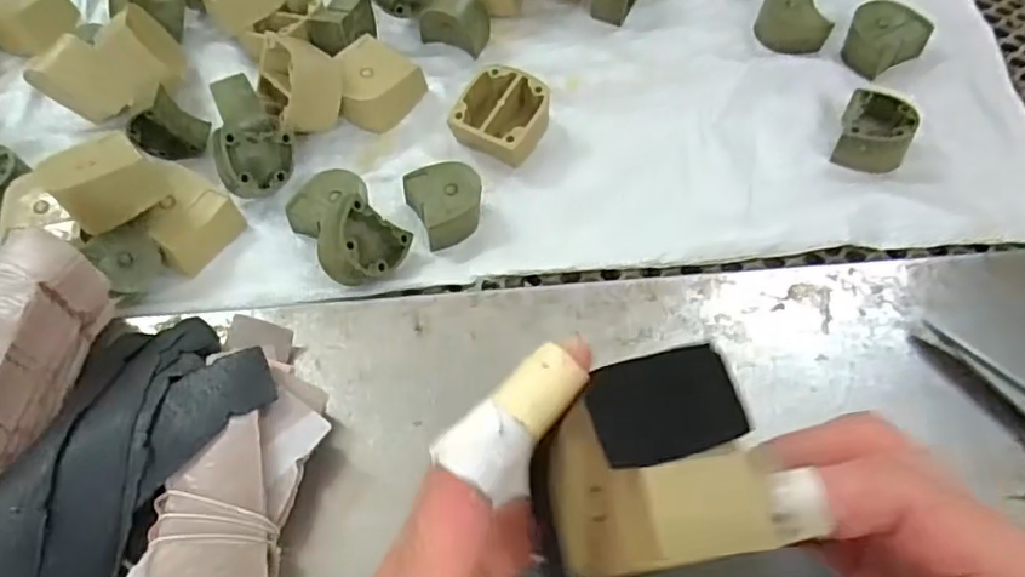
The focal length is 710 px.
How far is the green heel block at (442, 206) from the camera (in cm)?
42.7
